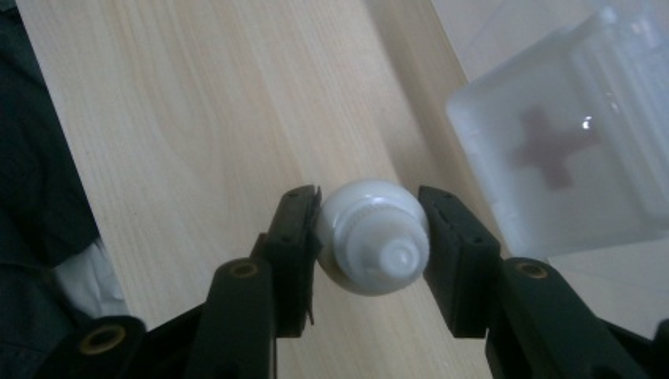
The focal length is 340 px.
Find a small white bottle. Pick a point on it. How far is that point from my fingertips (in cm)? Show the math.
Where the fingertips would meet: pixel (360, 215), depth ≈ 11.2 cm
Small white bottle: pixel (373, 229), depth ≈ 7.8 cm
Forward = object depth − fingertip depth = 7.8 − 11.2 = -3.4 cm
Right of the fingertips ≈ 0.0 cm
Down from the fingertips ≈ 0.1 cm
Distance = √(forward² + right² + down²) = √((-3.4)² + 0.0² + 0.1²) = 3.4 cm
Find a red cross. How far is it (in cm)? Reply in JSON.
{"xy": [546, 149], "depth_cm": 11.9}
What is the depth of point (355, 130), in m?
0.183
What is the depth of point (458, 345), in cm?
18.1
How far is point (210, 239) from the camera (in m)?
0.179
